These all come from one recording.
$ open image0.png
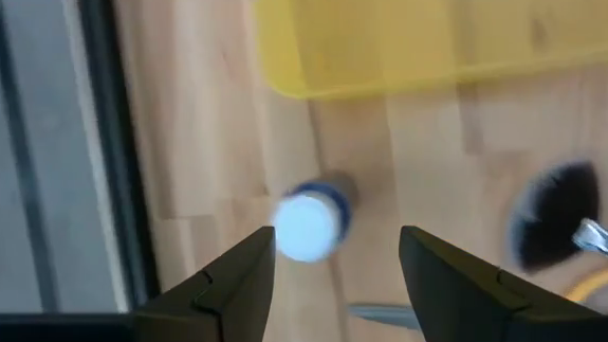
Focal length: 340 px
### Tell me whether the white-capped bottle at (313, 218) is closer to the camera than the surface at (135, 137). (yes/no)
Yes

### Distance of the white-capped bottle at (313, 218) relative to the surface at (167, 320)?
0.099 m

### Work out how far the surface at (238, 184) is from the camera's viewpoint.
0.245 m

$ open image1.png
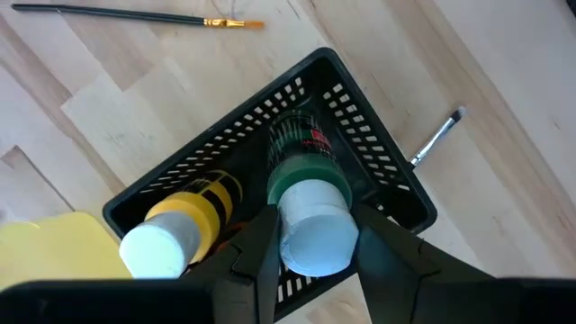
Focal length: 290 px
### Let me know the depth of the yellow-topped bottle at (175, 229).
0.116 m

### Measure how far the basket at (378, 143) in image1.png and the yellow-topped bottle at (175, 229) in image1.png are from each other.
0.111 m

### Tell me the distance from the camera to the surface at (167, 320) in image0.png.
0.040 m

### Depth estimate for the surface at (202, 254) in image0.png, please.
0.255 m

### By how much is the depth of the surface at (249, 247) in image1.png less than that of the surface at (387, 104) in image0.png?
0.148 m

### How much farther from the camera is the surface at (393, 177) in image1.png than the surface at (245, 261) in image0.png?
0.094 m

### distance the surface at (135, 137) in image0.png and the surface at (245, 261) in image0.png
0.217 m

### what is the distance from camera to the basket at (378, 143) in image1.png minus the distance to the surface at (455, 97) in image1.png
-0.040 m

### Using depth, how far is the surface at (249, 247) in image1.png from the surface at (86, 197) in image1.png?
0.203 m

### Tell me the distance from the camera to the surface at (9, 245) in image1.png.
0.152 m

